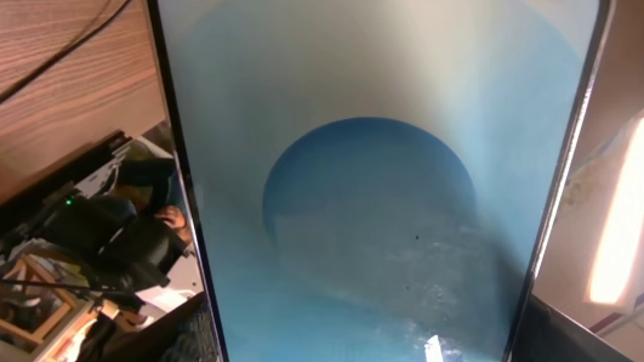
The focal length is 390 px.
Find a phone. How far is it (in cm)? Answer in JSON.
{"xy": [377, 73], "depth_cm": 6.8}
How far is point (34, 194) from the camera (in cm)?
43.3
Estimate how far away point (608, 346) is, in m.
0.07
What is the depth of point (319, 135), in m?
0.07
